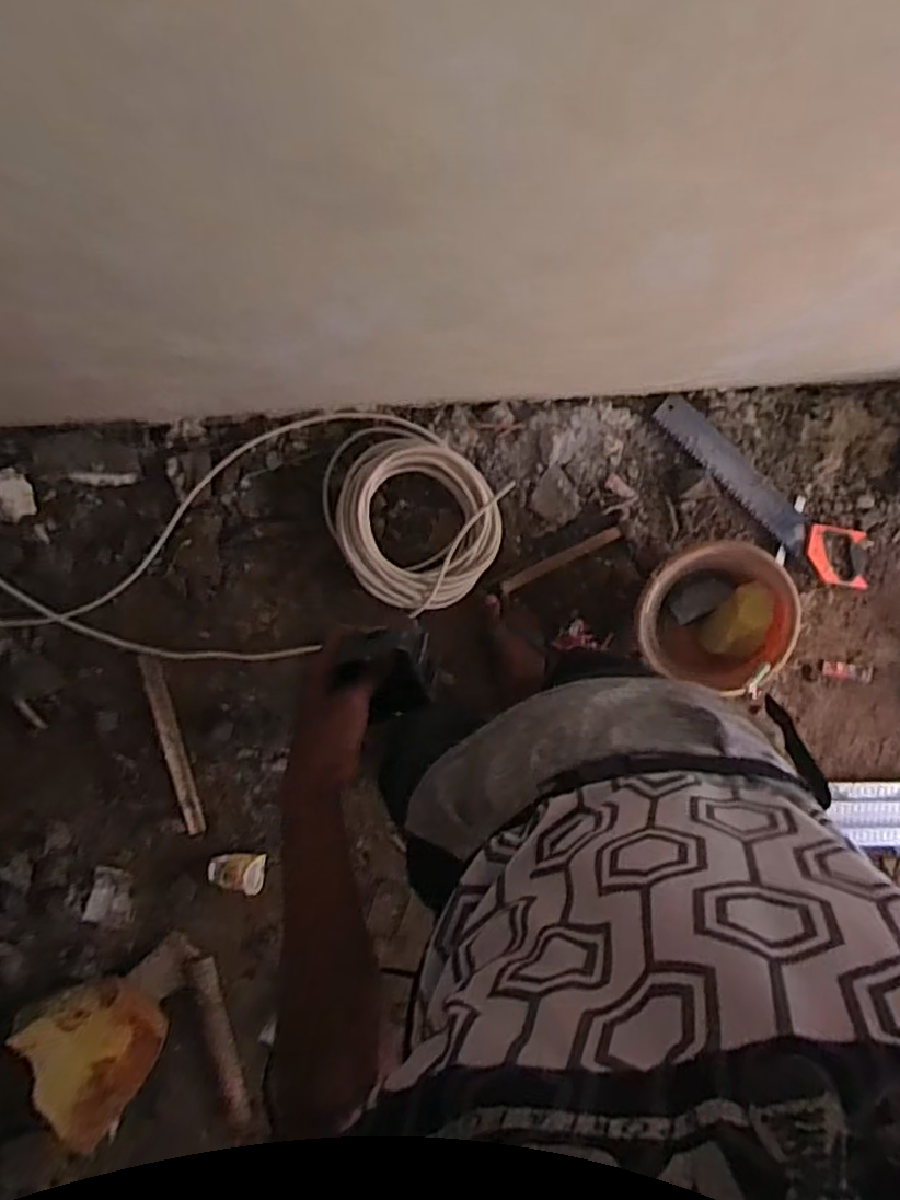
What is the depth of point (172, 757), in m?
1.35
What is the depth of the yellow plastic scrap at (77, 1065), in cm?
131.2
